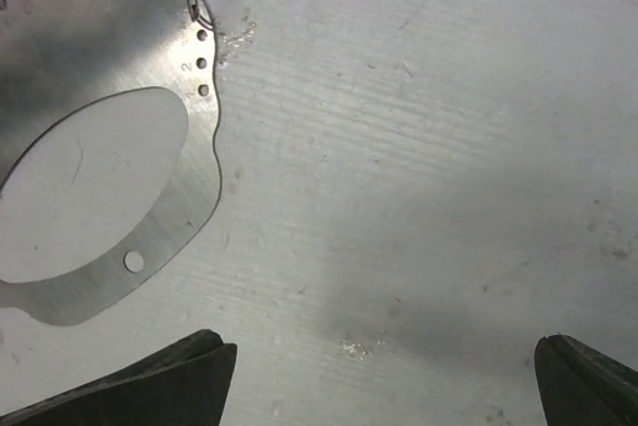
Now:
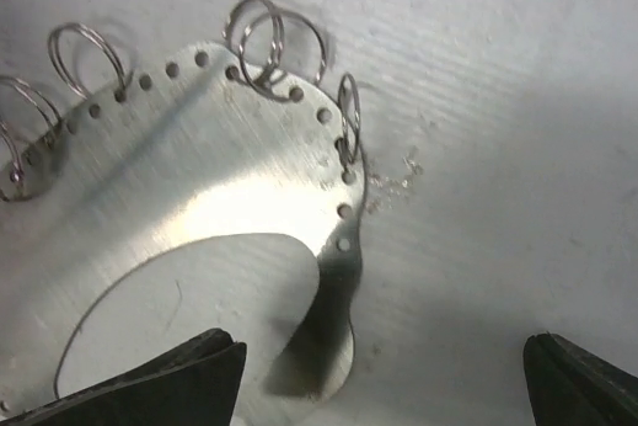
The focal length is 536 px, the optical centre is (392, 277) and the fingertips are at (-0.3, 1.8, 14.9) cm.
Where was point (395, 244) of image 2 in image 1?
[243, 85]
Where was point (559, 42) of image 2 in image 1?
out of view
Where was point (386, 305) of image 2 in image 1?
[241, 136]
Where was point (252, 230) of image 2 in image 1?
[132, 88]
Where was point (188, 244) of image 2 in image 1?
[82, 107]
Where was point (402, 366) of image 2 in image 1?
[259, 185]
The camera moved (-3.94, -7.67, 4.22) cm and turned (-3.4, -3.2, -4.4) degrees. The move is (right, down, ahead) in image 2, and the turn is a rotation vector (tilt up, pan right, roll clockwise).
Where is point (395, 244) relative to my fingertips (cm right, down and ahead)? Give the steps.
Same point in image 1: (243, 85)
Lens distortion: small
Without the rotation = (243, 85) rotated by (3.4, 3.2, 4.4) degrees = (288, 41)
Shift in y = 41 - 244 = -203 px
Pixels from centre = 41 - 277 = -236 px
Depth = (focal length * move down - pixels from centre * move ahead) / shift = (536 * (-7.67) - (-236) * 4.22) / (-203) = (-4111.12 - (-995.92)) / (-203) = -3115.2 / (-203) = 15.3 cm
Right of the camera = (x - centre x) * depth / focal length = (395 - 392) * 15.3 / 536 = 0.1 cm
Down from the camera = (y - centre y) * depth / focal length = (244 - 277) * 15.3 / 536 = -0.9 cm
Offset = (right, down, depth) - fingertips = (0.1, -0.9, 15.3) - (-0.3, 1.8, 14.9) = (0.4, -2.7, 0.4) cm
Between the fingers? no
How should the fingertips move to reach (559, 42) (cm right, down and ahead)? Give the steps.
Same point in image 1: out of view, so can't triangulate
Depth ~ 13.2 cm
Right of the camera = (x - centre x) * depth / focal length = (559 - 392) * 13.2 / 536 = 4.1 cm
Down from the camera = (y - centre y) * depth / focal length = (42 - 277) * 13.2 / 536 = -5.8 cm
Offset = (right, down, depth) - fingertips = (4.1, -5.8, 13.2) - (-0.3, 1.8, 14.9) = (4.4, -7.6, -1.7) cm
Between the fingers? no
